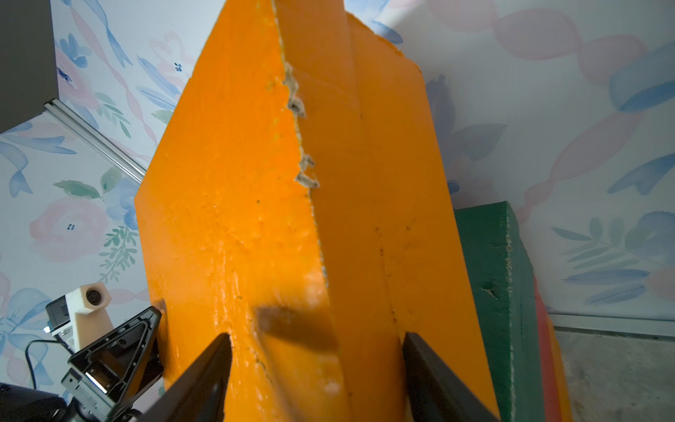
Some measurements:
point (399, 362) to point (249, 346) straight line (centimetres) = 7.6
depth of point (399, 362) (centimetres) = 9.8
point (220, 53) camera depth (centimetres) = 10.7
relative depth point (128, 201) wrt point (583, 299) (centimetres) = 27.0
camera depth of point (374, 407) (centimetres) = 8.5
shallower of point (91, 206) and point (249, 346) = point (249, 346)
3D dist point (220, 53) to point (128, 201) (centimetres) = 75.5
straight-line distance point (91, 206) to point (374, 407) (centimetres) = 81.1
